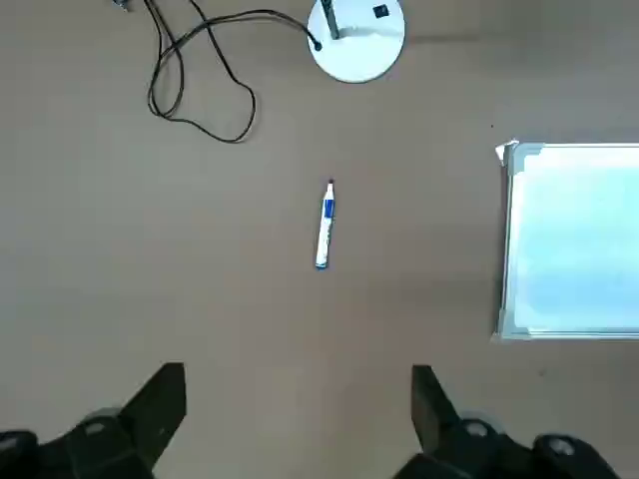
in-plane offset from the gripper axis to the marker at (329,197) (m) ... right by 0.01 and up by 0.07
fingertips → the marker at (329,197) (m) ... 0.45
